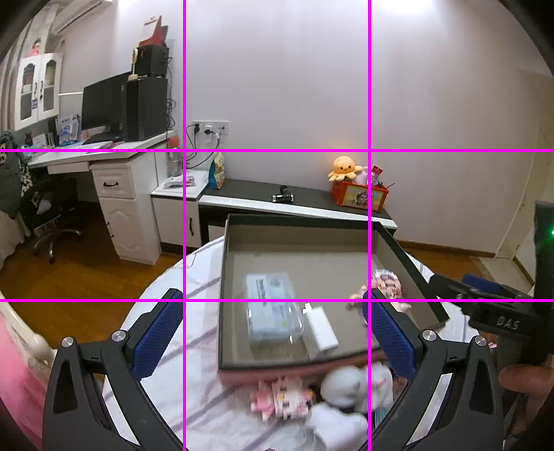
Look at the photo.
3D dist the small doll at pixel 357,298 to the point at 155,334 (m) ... 0.258
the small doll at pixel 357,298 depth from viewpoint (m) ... 0.263
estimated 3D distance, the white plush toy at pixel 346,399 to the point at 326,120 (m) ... 1.344
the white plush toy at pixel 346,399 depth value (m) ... 0.135
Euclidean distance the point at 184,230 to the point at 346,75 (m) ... 1.366
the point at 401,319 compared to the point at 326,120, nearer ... point at 401,319
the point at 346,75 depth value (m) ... 1.003
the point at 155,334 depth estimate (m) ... 0.072
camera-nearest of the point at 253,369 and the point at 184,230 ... point at 253,369
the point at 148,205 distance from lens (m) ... 1.049
